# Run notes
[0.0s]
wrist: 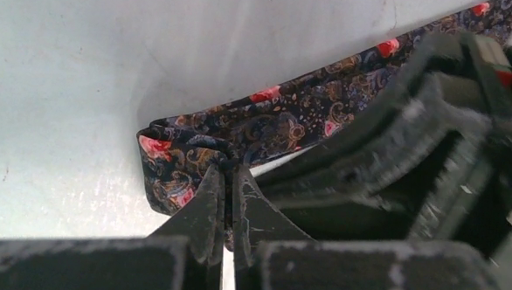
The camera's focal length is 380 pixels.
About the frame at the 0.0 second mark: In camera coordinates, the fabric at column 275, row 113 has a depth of 20.0cm.
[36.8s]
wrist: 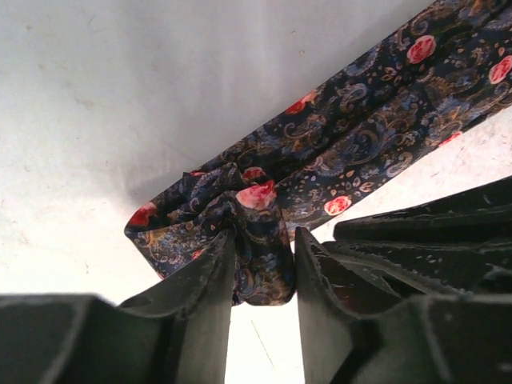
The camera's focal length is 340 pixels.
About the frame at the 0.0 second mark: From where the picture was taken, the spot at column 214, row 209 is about 9.7cm away.
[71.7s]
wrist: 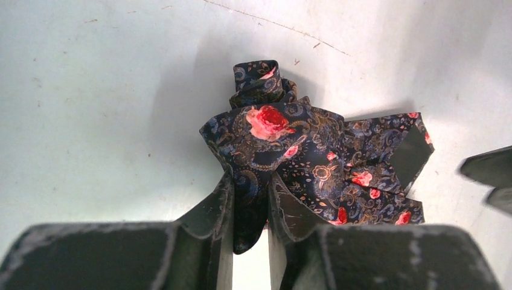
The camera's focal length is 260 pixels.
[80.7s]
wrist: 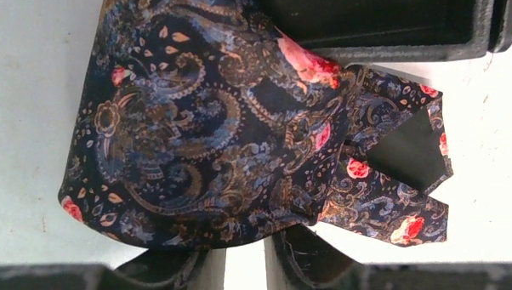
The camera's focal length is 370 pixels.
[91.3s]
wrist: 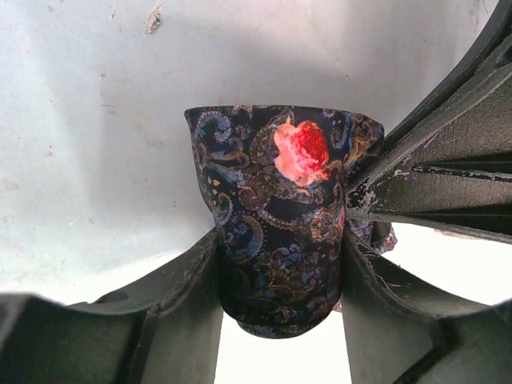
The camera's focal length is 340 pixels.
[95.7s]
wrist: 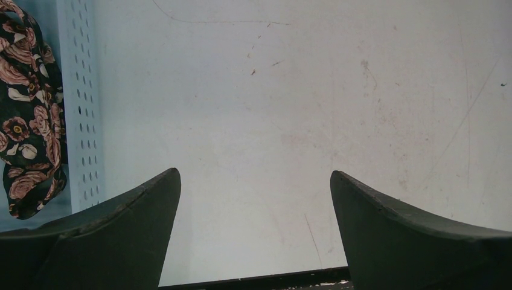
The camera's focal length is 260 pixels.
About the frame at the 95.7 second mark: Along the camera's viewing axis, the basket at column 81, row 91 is 23.0cm out.
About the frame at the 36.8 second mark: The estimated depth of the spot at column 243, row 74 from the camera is 13.8cm.
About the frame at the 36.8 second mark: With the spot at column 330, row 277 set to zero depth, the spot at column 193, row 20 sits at 3.9cm.
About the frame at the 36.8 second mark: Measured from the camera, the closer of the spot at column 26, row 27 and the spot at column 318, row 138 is the spot at column 26, row 27.
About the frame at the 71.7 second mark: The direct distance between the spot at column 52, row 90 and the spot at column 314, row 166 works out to 13.0cm.
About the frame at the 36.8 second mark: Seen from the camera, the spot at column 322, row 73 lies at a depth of 14.2cm.
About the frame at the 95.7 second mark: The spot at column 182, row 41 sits 29.5cm from the camera.
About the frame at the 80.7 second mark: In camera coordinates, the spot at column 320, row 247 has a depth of 8.7cm.
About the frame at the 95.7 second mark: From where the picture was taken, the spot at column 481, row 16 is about 38.5cm away.
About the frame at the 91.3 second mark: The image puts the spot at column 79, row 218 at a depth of 14.0cm.
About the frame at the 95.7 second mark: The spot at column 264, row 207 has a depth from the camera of 31.6cm.
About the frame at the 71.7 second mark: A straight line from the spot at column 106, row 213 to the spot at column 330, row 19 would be 17.9cm long.
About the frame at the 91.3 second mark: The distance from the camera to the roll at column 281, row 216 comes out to 10.2cm.
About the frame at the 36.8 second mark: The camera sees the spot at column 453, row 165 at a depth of 17.3cm.
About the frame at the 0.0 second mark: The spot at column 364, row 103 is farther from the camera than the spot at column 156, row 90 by 5.1cm.
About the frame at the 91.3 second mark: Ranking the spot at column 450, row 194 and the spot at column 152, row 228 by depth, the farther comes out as the spot at column 152, row 228.
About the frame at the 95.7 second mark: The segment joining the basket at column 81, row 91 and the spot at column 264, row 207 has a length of 22.4cm.
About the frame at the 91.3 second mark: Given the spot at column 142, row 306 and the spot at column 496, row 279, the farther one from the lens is the spot at column 496, row 279.
